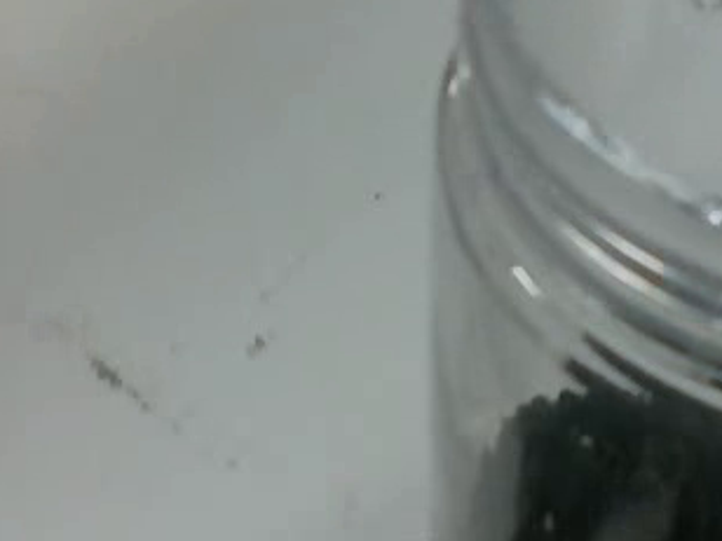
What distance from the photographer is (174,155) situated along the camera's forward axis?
526mm

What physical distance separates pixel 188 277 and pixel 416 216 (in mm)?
87

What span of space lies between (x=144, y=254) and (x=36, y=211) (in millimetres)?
67

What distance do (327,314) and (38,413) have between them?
11.2 centimetres

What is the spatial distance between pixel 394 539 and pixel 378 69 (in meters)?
0.184

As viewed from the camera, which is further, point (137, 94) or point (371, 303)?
point (137, 94)

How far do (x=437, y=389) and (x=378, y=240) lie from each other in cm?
6.8

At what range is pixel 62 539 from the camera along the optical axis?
44.6cm

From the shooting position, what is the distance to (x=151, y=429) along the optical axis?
453mm

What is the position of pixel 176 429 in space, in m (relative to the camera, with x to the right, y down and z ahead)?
(-0.058, 0.051, 0.448)

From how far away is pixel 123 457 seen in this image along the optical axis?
1.485 ft

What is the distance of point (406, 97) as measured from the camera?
48.3 centimetres

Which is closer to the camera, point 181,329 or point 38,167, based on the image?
point 181,329

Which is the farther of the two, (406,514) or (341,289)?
(341,289)

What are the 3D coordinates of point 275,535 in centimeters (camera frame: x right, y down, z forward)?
(-2.5, 7.6, 40.5)

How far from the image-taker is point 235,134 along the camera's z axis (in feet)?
1.693

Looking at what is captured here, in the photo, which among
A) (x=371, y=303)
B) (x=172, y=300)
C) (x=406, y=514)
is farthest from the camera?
(x=172, y=300)

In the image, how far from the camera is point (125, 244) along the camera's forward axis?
0.511 m

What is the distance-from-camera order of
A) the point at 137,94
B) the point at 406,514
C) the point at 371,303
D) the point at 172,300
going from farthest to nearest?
the point at 137,94 > the point at 172,300 > the point at 371,303 > the point at 406,514

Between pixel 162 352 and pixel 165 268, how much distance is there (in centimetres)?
3.6

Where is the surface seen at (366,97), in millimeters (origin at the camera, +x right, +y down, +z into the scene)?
(2, -60, 493)

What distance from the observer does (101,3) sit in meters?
0.606

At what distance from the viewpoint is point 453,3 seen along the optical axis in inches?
19.62
